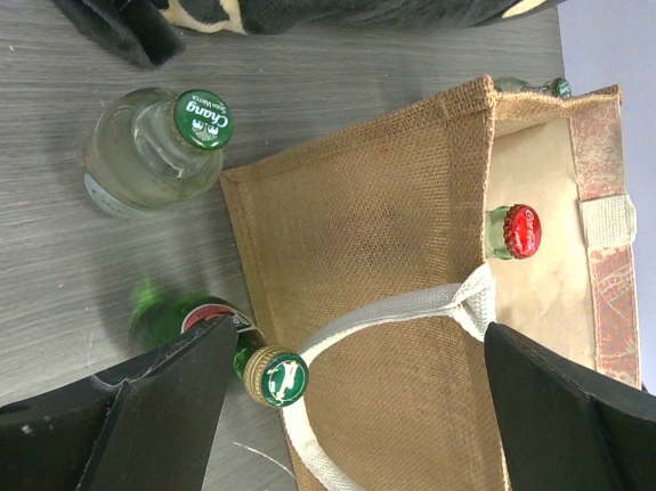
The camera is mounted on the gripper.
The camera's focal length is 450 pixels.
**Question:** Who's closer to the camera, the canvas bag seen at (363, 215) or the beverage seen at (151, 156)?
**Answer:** the beverage

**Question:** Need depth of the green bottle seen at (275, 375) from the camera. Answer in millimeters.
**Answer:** approx. 202 mm

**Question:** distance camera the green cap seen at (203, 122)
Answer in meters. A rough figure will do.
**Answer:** approx. 0.20 m

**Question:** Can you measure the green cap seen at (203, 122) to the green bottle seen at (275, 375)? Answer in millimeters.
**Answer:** approx. 117 mm

